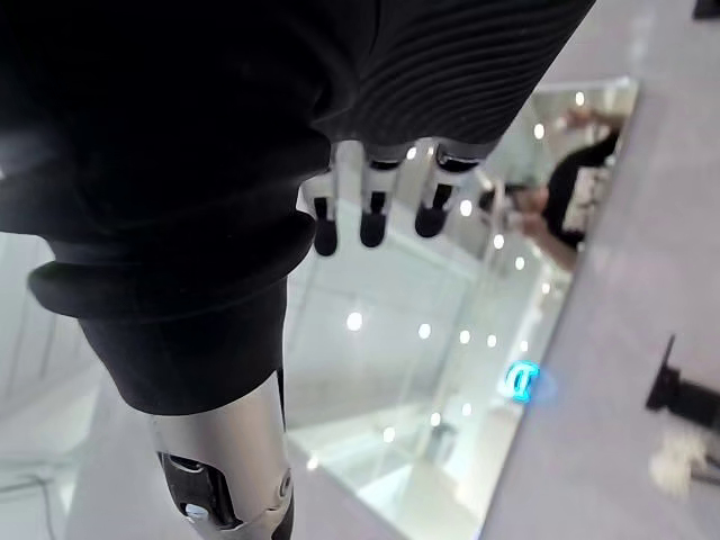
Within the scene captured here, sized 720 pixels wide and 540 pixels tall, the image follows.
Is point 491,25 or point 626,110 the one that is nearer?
point 491,25

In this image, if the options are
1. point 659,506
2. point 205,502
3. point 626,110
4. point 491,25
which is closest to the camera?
point 491,25

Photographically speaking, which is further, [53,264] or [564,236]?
[564,236]

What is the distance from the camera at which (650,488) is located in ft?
1.328

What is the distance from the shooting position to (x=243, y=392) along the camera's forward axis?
6.7cm

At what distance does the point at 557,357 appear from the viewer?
50.4 centimetres

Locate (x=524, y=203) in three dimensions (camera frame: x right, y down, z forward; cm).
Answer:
(29.5, -13.2, 57.6)

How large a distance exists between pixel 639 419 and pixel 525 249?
0.921 ft

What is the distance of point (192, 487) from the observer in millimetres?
83

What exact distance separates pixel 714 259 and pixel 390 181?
1.715 feet

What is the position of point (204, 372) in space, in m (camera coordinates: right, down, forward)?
(-0.027, 0.017, 0.061)

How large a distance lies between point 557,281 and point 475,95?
54.2 centimetres

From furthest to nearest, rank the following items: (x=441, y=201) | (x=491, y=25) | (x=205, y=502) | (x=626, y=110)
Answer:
(x=626, y=110) > (x=441, y=201) > (x=205, y=502) > (x=491, y=25)

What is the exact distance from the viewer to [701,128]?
17.64 inches

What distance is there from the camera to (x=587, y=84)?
0.545 metres

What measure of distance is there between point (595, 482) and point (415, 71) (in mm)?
580

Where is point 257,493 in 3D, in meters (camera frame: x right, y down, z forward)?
(-0.023, 0.051, 0.080)

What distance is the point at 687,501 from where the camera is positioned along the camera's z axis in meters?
0.380

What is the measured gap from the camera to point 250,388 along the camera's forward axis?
0.068 meters

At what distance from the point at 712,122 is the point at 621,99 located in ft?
0.399

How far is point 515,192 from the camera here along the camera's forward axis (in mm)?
587

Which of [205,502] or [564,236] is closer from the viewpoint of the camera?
[205,502]

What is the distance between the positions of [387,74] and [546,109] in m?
0.664
